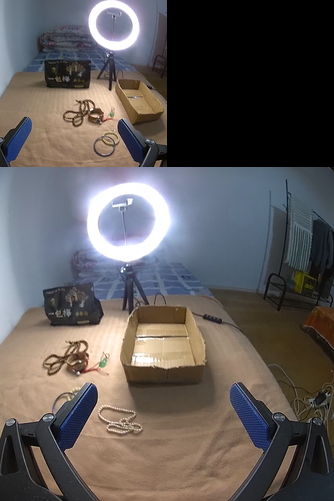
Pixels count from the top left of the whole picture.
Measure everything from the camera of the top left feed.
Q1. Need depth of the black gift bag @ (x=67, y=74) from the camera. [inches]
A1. Roughly 20.7 inches.

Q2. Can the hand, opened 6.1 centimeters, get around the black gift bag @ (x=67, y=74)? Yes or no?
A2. No.

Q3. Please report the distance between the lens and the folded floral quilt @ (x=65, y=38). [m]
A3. Roughly 1.133 meters.

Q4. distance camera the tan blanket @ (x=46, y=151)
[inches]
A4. Roughly 10.6 inches.

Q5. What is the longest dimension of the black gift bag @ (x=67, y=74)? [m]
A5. Roughly 0.234 meters.

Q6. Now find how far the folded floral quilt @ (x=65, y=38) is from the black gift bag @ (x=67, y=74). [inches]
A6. Roughly 31.8 inches.

